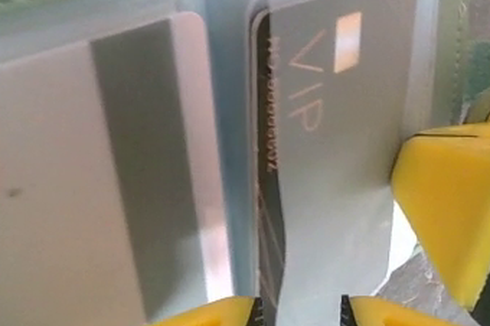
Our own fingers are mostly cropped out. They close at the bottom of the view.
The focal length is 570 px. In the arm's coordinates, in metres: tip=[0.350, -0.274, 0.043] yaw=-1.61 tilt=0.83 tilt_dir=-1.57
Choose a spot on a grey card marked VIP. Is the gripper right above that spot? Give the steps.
Grey card marked VIP: at (345, 111)
Going straight down, the gripper lands at: (210, 261)
Error right in the picture ~ 0.035 m
Error up in the picture ~ 0.020 m
Picture right, in the arm's axes = (cos(yaw), sin(yaw)) = (cos(-1.61), sin(-1.61)) = (-0.039, -0.999)
Picture up, in the arm's axes = (-sin(yaw), cos(yaw)) = (0.999, -0.039)
Move = error right * picture right + error up * picture up = 0.035 * (-0.039, -0.999) + 0.020 * (0.999, -0.039) = (0.019, -0.036) m
Goal = tip + move = (0.350, -0.274) + (0.019, -0.036) = (0.369, -0.310) m
Length of the move = sqrt(0.019**2 + (-0.036)**2) = 0.041 m
Lined up (within 0.02 m)? 0.041 >= 0.02, so no
